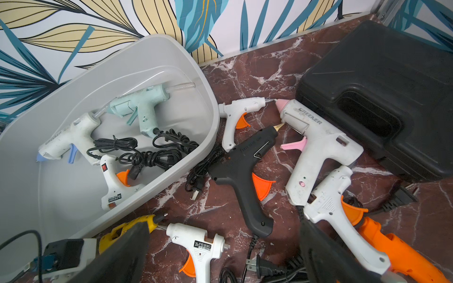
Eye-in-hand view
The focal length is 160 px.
Q: Sweeping a sheet leftward across the whole view, which ends up covered first: the white hot melt glue gun at <324, 208> or the orange gun at <408, 262>?
A: the orange gun
Q: Rotate the picture 270 degrees clockwise. Does the white hot melt glue gun at <324, 208> end up above or below the orange gun at <408, 262>?
A: below
Q: In top-left-origin pixel coordinates, is the y of the white hot melt glue gun at <324, 208> minus the y of the orange gun at <408, 262> positive or negative?
A: negative
Q: If the photo is cropped starting at the lower edge, would the orange gun at <408, 262> be removed before the white hot melt glue gun at <324, 208>?
A: yes
